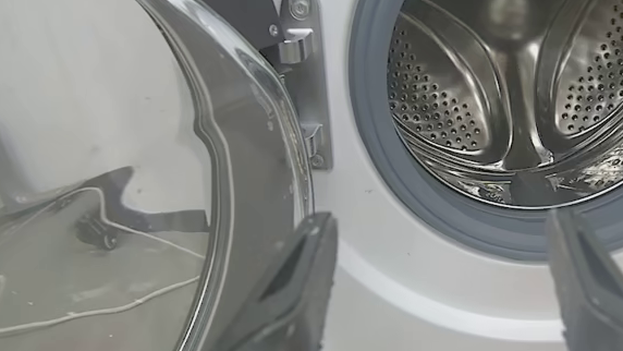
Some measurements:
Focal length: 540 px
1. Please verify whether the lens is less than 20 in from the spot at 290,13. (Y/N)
Y.
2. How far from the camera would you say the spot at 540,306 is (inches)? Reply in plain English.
About 19.0 in from the camera.
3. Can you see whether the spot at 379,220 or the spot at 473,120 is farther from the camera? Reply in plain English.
The spot at 473,120 is the more distant one.
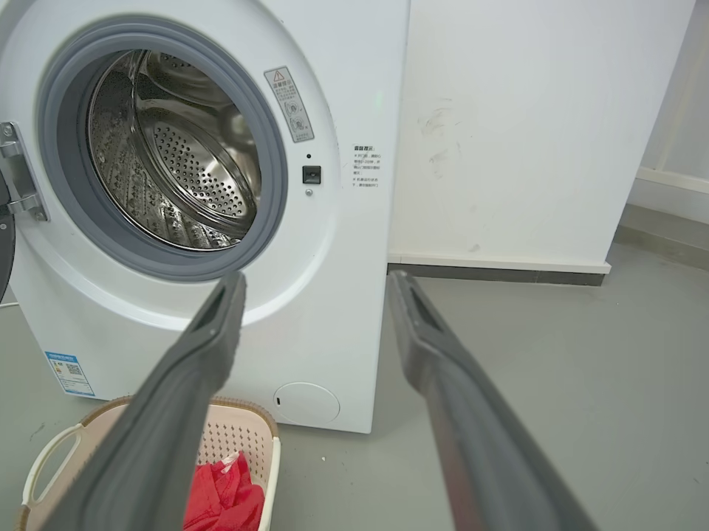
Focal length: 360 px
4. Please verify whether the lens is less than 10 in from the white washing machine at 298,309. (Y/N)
N.
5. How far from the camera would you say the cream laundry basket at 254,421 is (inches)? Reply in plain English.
About 21.4 in from the camera.
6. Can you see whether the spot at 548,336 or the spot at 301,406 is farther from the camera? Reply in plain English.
The spot at 548,336 is the more distant one.
